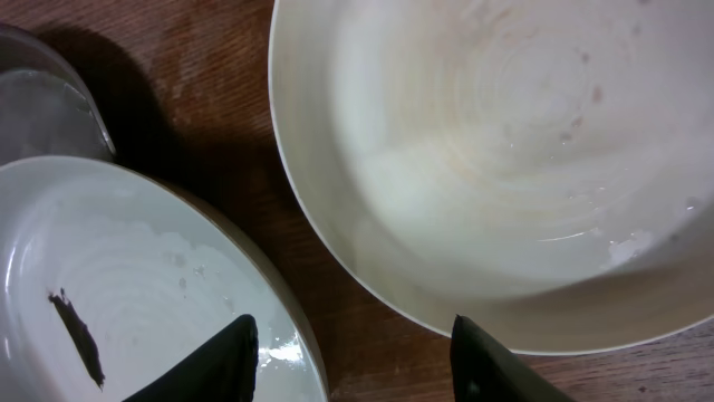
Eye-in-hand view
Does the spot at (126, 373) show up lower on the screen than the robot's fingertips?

yes

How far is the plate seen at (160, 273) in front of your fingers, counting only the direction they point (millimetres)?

58 millimetres

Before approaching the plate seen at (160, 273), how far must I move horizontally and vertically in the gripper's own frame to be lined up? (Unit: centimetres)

left: 8.5 centimetres, then down: 2.4 centimetres

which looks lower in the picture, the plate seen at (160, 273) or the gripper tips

the gripper tips

